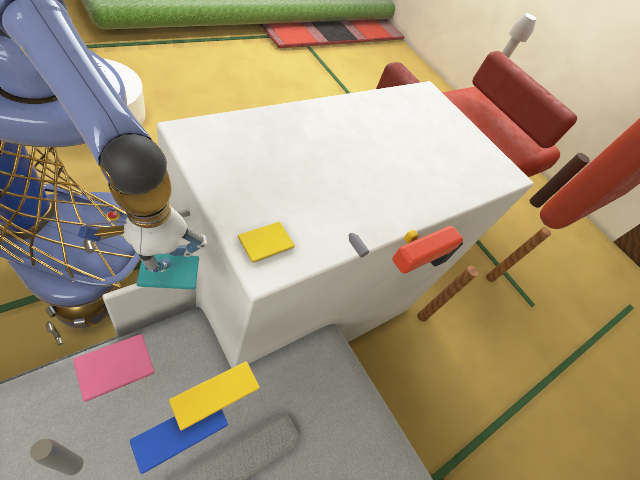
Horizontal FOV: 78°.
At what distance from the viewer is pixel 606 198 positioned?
4.805 ft

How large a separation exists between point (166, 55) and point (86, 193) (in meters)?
1.573

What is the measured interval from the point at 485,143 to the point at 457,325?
999mm

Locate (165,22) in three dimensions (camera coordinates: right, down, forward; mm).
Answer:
(-1014, -1427, 2578)

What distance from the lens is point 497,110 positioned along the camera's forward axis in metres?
2.028

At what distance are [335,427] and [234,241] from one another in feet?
1.979

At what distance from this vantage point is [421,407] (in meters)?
1.641

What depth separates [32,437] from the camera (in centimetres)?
88.0

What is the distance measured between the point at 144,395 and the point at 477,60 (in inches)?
125.56

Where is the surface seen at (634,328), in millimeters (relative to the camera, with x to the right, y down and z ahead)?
(1783, 502, 2227)

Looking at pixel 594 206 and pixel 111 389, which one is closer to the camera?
pixel 111 389

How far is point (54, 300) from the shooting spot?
127.8 centimetres

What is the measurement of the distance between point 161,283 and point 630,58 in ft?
9.331

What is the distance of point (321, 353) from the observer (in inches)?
45.95

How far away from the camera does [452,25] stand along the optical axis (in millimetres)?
3128

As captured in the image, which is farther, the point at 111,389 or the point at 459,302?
the point at 459,302

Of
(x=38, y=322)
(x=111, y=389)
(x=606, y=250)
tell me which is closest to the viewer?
(x=111, y=389)

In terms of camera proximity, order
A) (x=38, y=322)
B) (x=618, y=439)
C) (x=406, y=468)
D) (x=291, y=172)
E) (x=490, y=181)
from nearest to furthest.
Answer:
(x=291, y=172) → (x=406, y=468) → (x=490, y=181) → (x=38, y=322) → (x=618, y=439)

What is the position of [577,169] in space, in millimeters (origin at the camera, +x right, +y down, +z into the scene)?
(1094, -300, 1669)

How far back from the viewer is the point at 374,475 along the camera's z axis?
3.329 ft

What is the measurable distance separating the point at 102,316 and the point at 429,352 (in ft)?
4.480

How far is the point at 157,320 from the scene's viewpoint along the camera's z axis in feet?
3.863

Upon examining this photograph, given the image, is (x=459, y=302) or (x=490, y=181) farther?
(x=459, y=302)
